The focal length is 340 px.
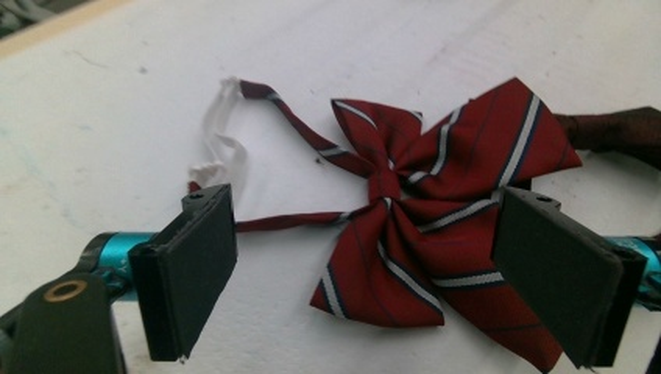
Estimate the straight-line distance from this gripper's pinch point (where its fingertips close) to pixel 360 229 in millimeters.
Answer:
41

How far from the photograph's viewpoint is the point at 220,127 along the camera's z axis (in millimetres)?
213

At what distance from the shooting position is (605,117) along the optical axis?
0.575 ft

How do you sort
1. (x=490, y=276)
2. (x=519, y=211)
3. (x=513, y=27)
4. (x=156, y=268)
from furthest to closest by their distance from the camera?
(x=513, y=27), (x=490, y=276), (x=519, y=211), (x=156, y=268)

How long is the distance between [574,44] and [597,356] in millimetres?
264

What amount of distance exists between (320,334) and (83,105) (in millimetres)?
217

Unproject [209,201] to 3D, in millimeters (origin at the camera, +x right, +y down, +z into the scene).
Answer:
(-32, 4, 89)

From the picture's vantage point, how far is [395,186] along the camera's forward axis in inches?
6.68

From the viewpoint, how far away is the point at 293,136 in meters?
0.207

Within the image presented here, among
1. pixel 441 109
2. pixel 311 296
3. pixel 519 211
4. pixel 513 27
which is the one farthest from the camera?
pixel 513 27

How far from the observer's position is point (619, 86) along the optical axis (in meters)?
0.224

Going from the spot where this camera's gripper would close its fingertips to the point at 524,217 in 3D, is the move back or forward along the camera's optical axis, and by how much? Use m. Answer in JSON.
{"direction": "back", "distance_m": 0.027}

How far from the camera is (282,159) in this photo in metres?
0.198

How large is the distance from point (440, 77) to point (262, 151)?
0.132 meters

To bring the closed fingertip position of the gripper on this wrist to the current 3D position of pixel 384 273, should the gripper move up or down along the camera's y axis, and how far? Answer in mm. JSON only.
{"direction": "down", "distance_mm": 32}

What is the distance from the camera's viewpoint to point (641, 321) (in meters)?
0.147

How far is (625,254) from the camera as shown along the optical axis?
61 mm

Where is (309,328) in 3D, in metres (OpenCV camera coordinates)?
(-0.009, 0.062, 0.149)

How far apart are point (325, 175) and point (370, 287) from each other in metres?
0.071

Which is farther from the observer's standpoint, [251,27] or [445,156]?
[251,27]

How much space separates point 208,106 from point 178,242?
17.3 centimetres

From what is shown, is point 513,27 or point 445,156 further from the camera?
point 513,27

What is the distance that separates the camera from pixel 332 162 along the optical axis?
194 millimetres

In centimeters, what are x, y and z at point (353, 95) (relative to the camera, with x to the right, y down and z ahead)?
(1.5, -6.0, 22.4)

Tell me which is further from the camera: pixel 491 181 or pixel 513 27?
pixel 513 27

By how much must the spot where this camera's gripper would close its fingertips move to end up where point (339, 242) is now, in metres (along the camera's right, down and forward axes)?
(-0.006, 0.017, 0.038)

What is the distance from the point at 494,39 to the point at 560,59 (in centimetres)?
4.7
